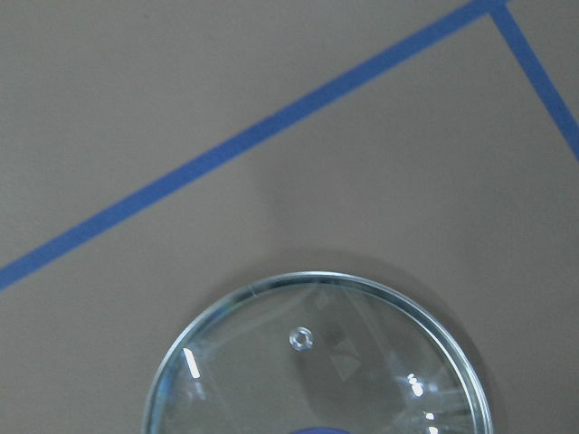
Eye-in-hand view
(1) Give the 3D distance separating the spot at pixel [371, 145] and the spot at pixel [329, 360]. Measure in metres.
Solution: 0.116
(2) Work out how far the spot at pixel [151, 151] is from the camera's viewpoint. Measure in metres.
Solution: 0.225
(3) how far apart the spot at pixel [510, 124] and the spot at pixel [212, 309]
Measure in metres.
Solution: 0.187
